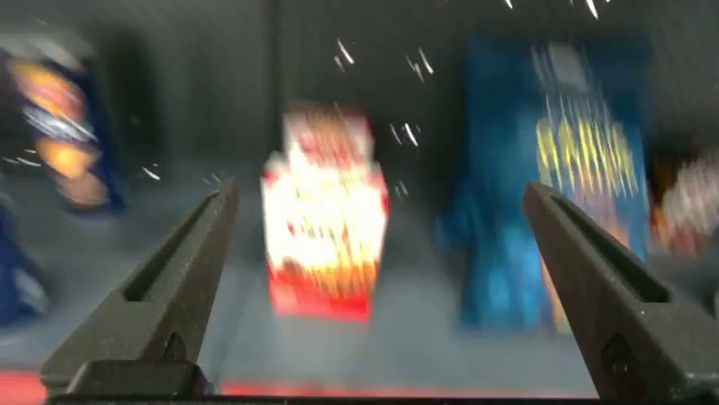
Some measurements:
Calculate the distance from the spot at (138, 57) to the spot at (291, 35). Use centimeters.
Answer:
20.1 centimeters
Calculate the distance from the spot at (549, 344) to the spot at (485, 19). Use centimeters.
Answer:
38.3 centimeters
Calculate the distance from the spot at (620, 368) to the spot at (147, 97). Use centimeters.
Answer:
57.1 centimeters
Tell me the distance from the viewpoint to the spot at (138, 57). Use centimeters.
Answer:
46.5 centimeters
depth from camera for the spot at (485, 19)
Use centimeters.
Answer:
45.0 centimeters
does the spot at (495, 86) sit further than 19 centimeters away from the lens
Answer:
Yes
